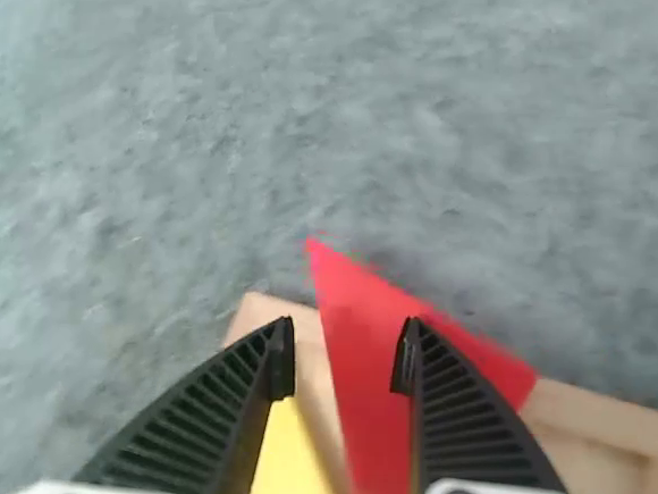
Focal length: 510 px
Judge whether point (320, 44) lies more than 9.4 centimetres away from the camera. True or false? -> true
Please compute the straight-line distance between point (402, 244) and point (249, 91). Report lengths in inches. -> 3.4 inches
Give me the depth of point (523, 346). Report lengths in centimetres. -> 14.0 centimetres
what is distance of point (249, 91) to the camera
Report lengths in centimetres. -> 19.3 centimetres
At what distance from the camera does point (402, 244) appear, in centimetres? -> 15.8 centimetres
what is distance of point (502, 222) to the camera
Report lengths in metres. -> 0.152 metres
